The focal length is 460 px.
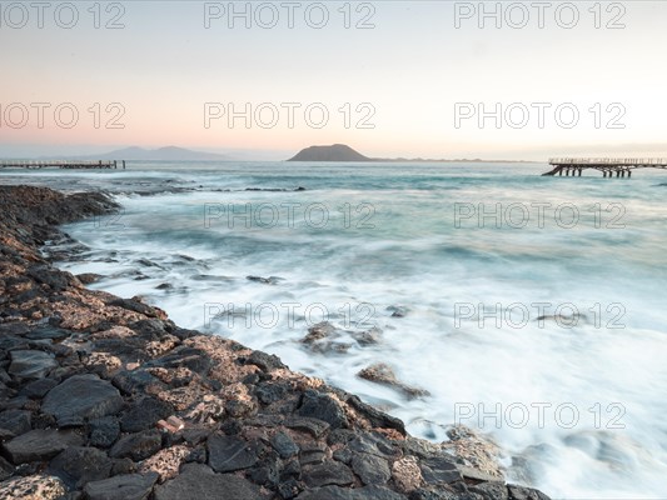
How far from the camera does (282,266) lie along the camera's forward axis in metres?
11.9

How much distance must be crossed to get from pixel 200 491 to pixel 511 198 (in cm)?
4010

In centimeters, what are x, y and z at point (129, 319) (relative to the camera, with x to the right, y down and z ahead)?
(-223, 76, 497)

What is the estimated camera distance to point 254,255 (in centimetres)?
1315

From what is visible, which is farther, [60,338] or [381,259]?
[381,259]

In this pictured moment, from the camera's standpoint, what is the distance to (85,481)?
2422mm

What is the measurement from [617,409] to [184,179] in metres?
53.5

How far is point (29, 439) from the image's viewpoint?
268cm

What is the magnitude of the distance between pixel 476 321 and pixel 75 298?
238 inches

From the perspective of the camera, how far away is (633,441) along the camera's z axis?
4727 mm

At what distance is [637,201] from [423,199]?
52.1ft

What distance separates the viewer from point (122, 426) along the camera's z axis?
2.91m

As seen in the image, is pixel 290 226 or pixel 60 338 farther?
pixel 290 226

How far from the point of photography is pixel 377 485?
2.72m

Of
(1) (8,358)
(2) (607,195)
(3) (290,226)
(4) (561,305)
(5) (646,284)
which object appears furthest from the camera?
(2) (607,195)

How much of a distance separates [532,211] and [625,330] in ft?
67.5

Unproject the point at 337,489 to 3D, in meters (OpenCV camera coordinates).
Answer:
(0.02, 1.38, 2.62)

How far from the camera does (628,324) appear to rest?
8.28m

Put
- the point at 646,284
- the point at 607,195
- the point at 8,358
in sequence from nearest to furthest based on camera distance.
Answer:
1. the point at 8,358
2. the point at 646,284
3. the point at 607,195

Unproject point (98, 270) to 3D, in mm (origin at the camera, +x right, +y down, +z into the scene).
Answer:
(-5047, 443, 9721)

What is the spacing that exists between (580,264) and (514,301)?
5.20m

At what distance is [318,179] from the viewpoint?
63.5m

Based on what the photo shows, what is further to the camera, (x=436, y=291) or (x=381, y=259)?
(x=381, y=259)
